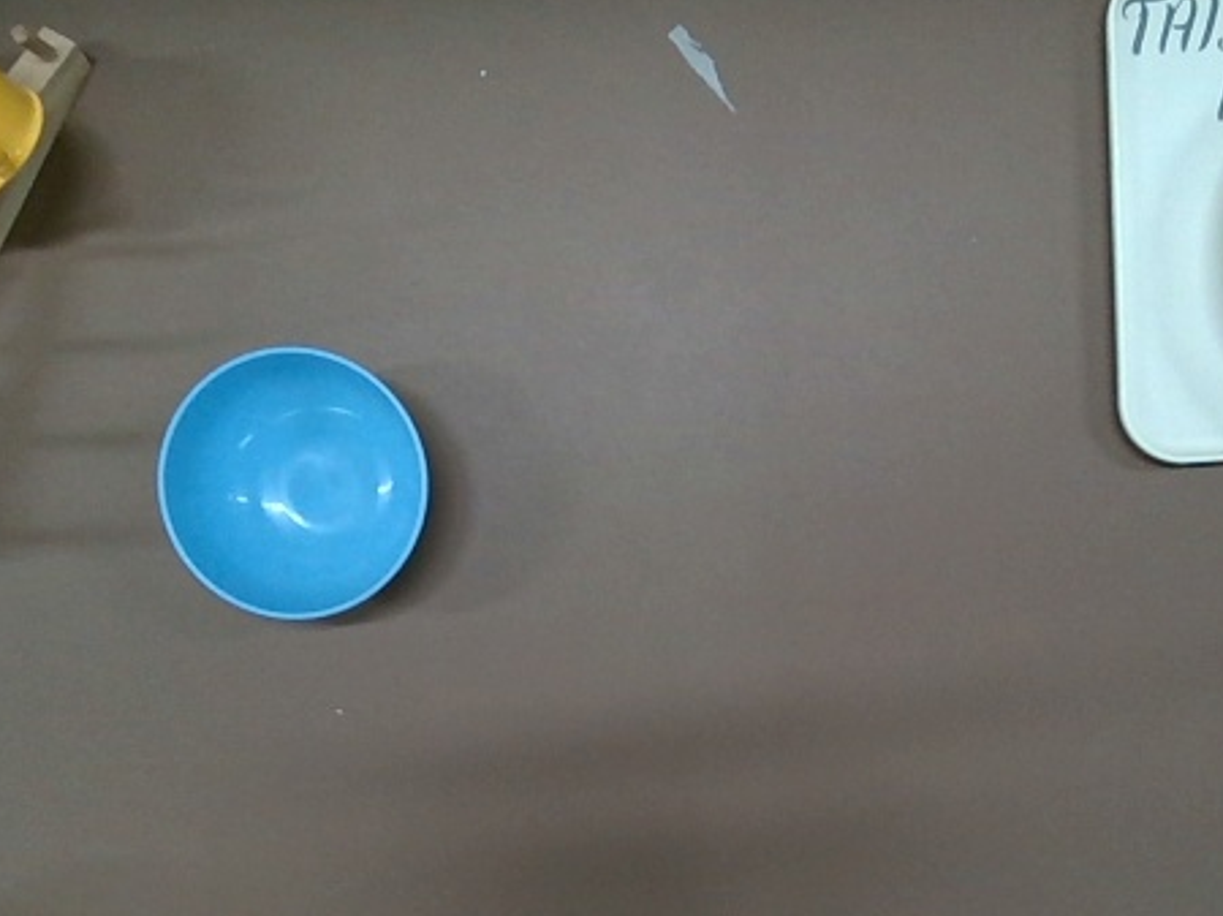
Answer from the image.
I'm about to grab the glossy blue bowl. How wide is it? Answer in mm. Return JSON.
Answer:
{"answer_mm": 133}
